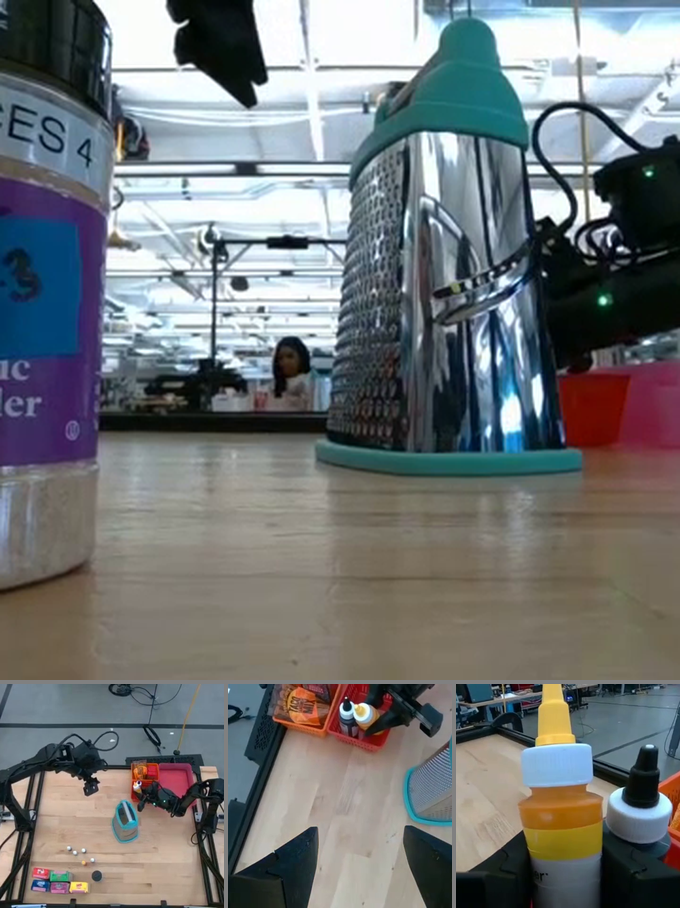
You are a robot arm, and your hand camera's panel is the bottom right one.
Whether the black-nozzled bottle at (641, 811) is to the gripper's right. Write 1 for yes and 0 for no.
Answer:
1
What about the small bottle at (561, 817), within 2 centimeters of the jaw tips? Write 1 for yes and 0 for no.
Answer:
0
